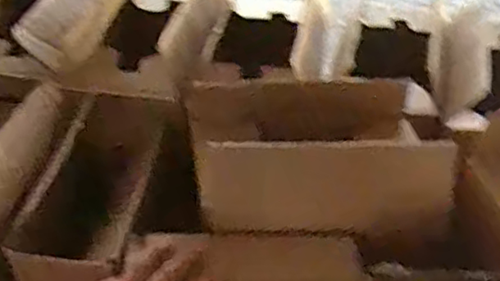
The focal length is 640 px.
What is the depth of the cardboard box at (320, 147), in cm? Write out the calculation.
Opposite edges: (195, 158), (455, 155)
Physical span ≈ 25.1 cm
Span in pixels = √((455 − 195)² + (158 − 155)²) = 260 px
Distance = focal length × physical span ÷ span in pixels = 640 × 25.1 ÷ 260 = 61.8 cm
